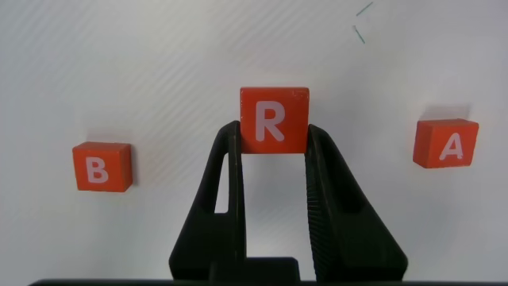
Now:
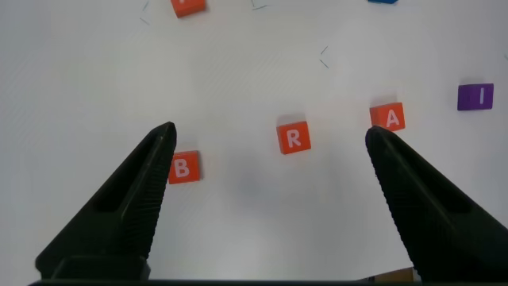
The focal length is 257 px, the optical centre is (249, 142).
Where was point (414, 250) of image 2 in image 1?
on the gripper
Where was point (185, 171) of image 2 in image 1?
[102, 174]
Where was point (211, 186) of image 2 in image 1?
[148, 198]
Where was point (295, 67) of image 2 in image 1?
[307, 32]
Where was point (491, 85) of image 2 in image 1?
out of view
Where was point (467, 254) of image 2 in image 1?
on the gripper
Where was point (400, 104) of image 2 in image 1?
[475, 126]
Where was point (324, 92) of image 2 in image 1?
[348, 84]
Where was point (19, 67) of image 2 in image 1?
out of view
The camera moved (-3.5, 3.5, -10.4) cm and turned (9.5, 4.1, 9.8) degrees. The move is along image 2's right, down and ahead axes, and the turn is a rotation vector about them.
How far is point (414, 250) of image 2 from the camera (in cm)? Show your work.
Same point in image 1: it moves with the camera, so can't triangulate
Depth by eye ~ 8.6 cm
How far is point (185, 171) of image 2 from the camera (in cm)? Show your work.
Same point in image 1: (102, 174)
Lens distortion: small
With the camera's turn undone = (102, 174) rotated by (-9.5, -4.1, -9.8) degrees = (81, 250)
Shift in x = 81 - 185 = -104 px
Pixels from centre = 81 - 249 = -168 px
Depth = (focal length * move right - pixels from centre * move ahead) / shift = (257 * (-3.5) - (-168) * (-10.4)) / (-104) = (-899.5 - 1747.2) / (-104) = -2646.7 / (-104) = 25.4 cm
